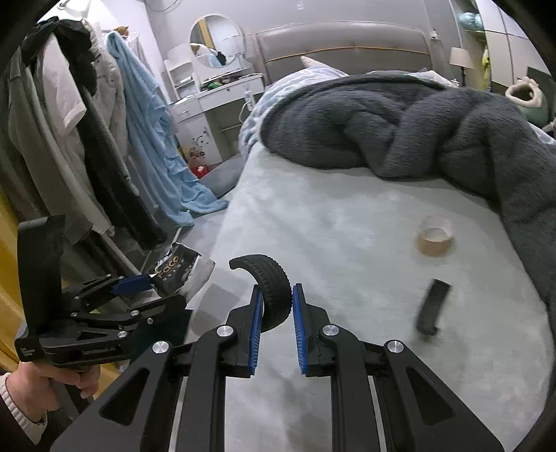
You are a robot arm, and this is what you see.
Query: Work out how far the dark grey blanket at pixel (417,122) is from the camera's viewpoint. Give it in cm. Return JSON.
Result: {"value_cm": 23.2}
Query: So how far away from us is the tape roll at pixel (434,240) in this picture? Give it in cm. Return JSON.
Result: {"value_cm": 18.0}
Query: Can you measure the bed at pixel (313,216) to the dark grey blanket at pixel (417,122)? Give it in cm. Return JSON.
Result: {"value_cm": 21.8}
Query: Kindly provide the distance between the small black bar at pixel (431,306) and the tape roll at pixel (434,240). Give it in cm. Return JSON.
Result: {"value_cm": 7.6}
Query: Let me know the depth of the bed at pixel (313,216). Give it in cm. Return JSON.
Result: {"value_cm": 28.7}
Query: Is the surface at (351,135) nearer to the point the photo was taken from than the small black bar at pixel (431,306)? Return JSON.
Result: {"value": false}
